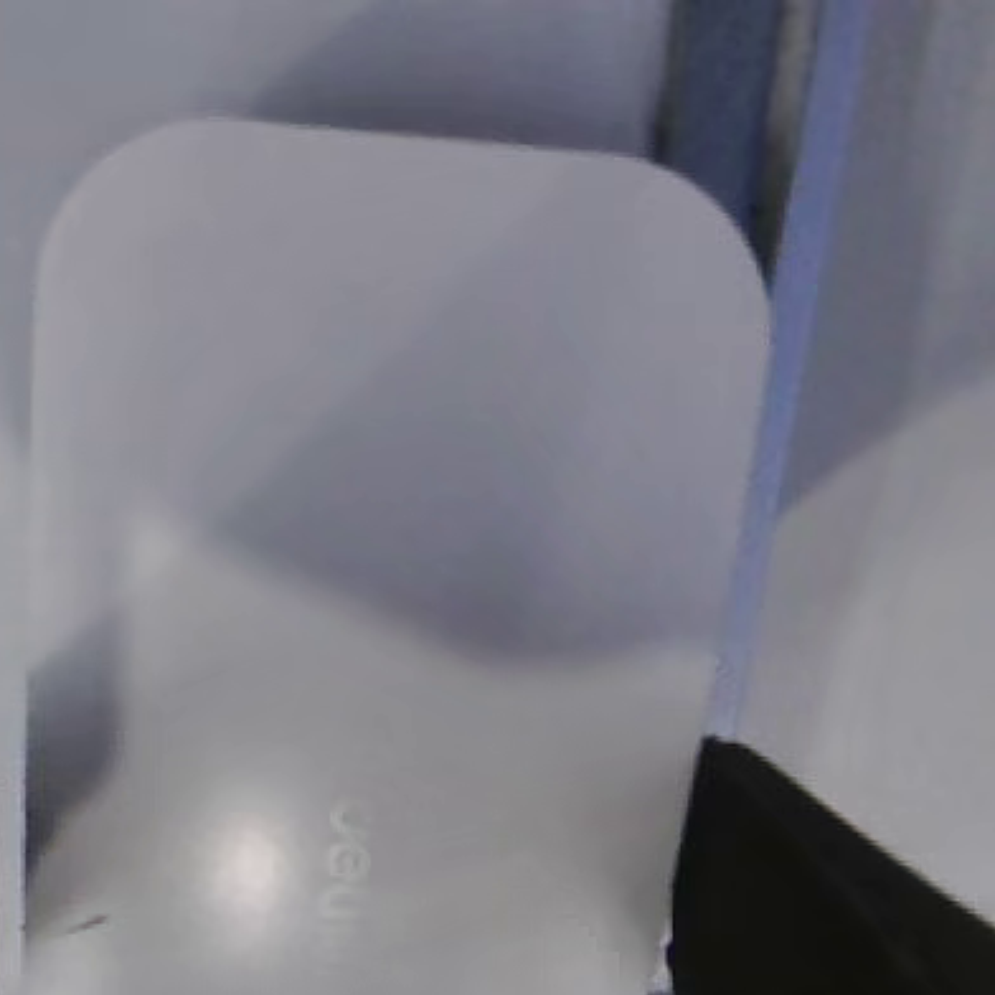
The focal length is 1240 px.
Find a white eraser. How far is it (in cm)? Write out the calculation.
Pixel: (382, 635)
Edge pixels: (39, 667), (712, 674)
Size in the image = √((712 − 39)² + (674 − 667)²) = 673 px
True size ≈ 6.1 cm
Depth = focal length × true size / size in the image = 1240 × 6.1 / 673 = 11.2 cm
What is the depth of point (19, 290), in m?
0.14
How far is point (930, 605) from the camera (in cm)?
15.3
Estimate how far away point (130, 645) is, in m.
0.11
